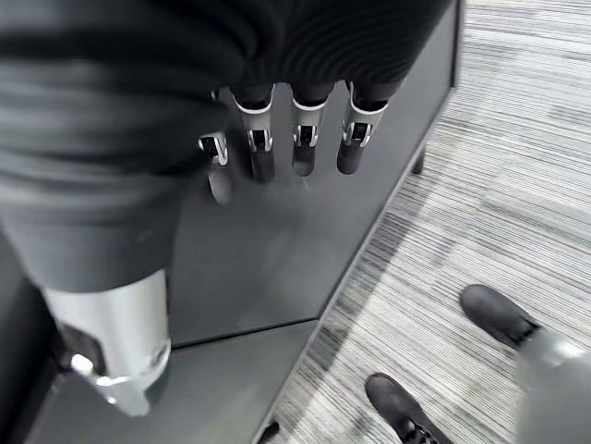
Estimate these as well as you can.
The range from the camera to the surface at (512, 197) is 55.1 cm.
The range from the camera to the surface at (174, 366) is 22.0 cm.
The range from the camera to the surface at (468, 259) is 56.2 cm.
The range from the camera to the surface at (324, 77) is 7.8 cm.
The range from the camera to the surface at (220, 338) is 25.1 cm.
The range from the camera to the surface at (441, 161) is 62.5 cm.
